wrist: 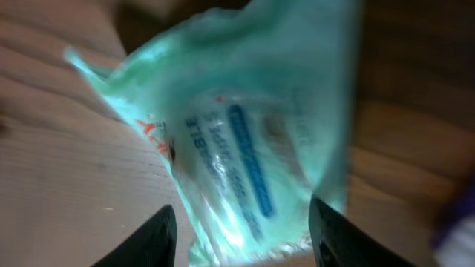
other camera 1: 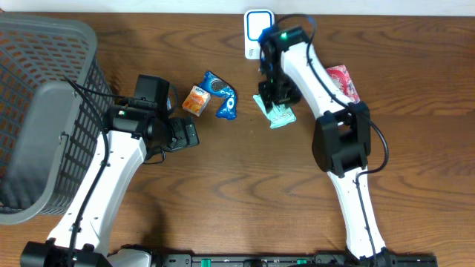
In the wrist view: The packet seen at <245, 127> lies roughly 3.7 cm from the fingertips.
